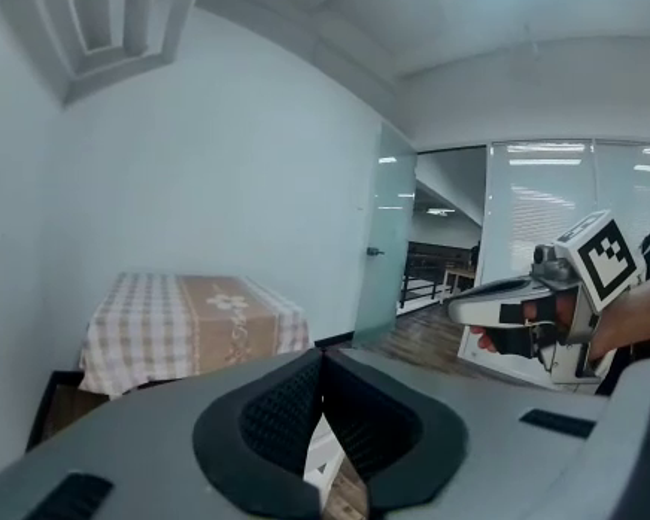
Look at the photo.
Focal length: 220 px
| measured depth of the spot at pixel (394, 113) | 2.416 m. |
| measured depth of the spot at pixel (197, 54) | 0.956 m. |
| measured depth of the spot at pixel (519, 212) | 1.818 m. |
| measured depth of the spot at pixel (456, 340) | 2.657 m. |
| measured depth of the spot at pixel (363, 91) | 1.992 m. |
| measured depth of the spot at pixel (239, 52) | 1.112 m. |
